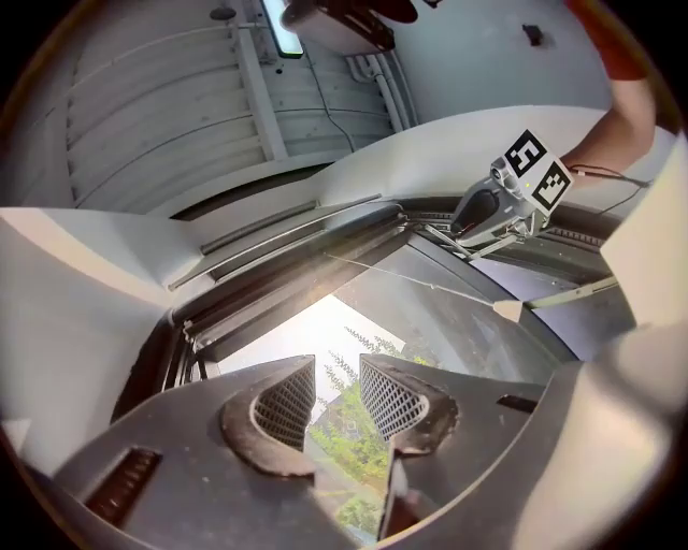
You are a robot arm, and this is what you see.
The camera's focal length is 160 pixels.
How much further from the camera does the spot at pixel <203, 261> appear to be than the spot at pixel <434, 141> (inches)? Reply in plain English. Answer: Measured from the camera, the spot at pixel <203, 261> sits behind the spot at pixel <434, 141> by 8.0 inches.
Give me the range from the camera to the spot at pixel <375, 150>. Answer in inches. Reply in plain English. Answer: The depth at the spot at pixel <375, 150> is 19.8 inches.
which one closer to camera, the spot at pixel <396, 265> or the spot at pixel <332, 189>? Reply in plain English. Answer: In this photo, of the spot at pixel <396, 265> and the spot at pixel <332, 189>, the one closer to the camera is the spot at pixel <396, 265>.
Let me know the depth of the spot at pixel <396, 163>. Answer in inches. Reply in plain English. Answer: Looking through the camera, the spot at pixel <396, 163> is about 18.7 inches away.
